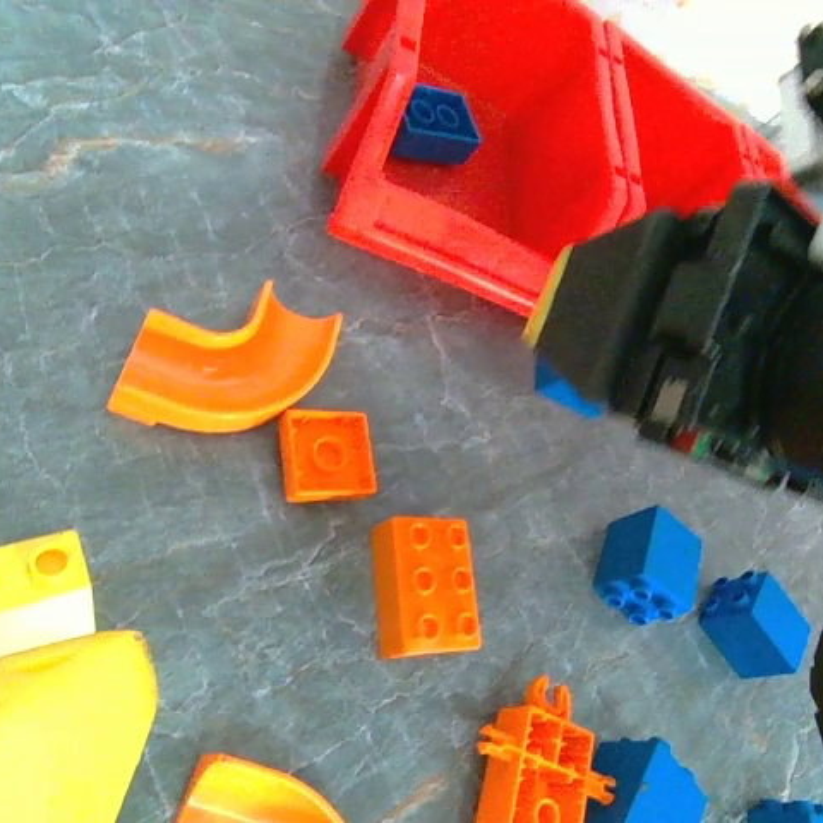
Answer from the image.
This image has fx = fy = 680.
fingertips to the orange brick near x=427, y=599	15 cm
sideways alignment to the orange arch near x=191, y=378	10 cm to the left
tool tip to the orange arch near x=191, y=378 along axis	14 cm
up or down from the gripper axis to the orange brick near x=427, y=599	down
